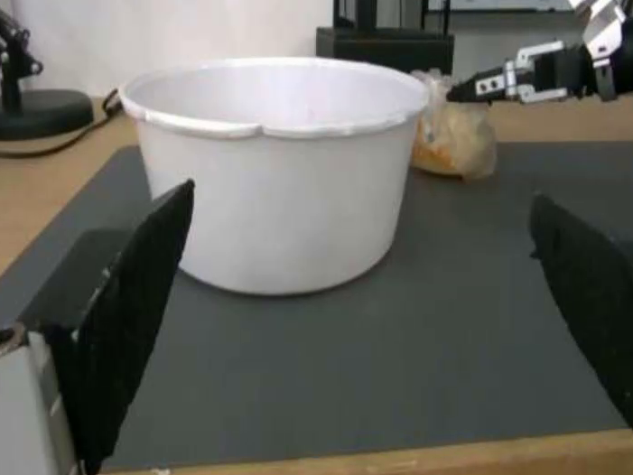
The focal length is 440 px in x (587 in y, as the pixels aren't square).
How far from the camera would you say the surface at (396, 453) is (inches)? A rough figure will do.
8

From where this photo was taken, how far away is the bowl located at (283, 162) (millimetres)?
244

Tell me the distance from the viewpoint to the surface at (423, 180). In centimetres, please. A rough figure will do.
46

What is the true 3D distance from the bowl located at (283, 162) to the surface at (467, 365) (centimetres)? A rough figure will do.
13

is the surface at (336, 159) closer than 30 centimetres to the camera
yes

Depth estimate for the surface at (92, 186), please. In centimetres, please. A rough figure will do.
43

